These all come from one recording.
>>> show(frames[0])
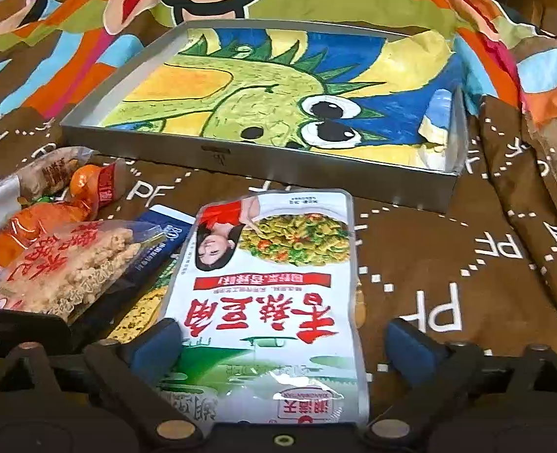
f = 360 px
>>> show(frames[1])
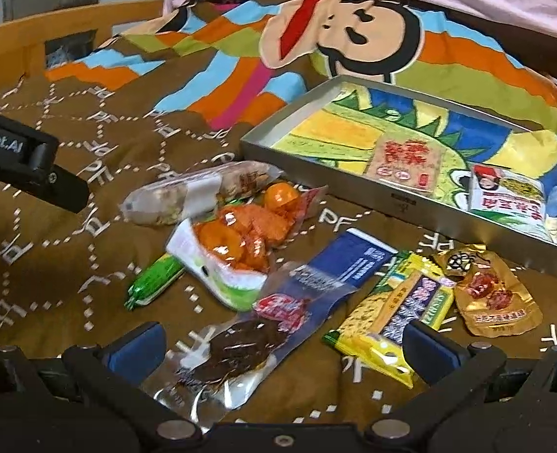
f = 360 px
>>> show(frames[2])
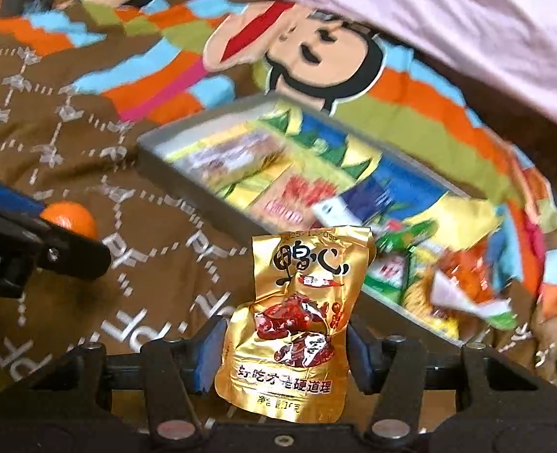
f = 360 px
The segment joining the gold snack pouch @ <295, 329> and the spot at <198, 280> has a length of 12 centimeters.
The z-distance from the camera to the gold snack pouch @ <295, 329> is 14 centimeters.
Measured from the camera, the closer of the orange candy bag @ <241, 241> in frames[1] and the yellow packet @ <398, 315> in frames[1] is the yellow packet.
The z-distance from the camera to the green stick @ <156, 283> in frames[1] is 23 centimeters.
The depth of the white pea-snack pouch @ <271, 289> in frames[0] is 17 centimeters.
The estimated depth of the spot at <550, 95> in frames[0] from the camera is 29 centimeters.
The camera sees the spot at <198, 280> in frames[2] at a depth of 25 centimeters.
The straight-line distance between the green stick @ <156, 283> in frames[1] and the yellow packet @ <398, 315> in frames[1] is 16 centimeters.
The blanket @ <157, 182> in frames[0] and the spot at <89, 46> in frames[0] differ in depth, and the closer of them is the blanket @ <157, 182> in frames[0].
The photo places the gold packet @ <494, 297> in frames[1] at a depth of 23 centimeters.
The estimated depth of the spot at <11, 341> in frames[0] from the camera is 10 centimeters.
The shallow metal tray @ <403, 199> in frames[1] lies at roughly 31 centimeters from the camera.
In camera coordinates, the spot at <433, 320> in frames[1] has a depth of 21 centimeters.
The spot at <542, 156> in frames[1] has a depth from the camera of 39 centimeters.
